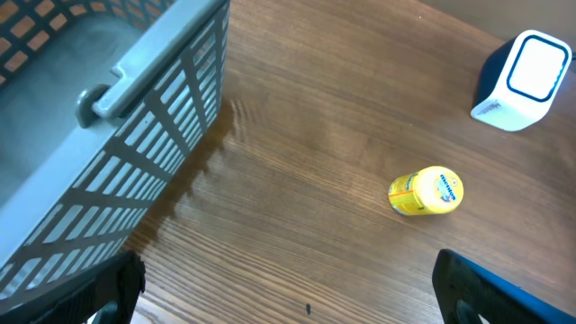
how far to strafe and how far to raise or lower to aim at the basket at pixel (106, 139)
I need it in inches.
About 3.2 inches left and 1.0 inches up.

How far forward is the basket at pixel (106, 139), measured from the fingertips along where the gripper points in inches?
That'd be 2.0 inches.

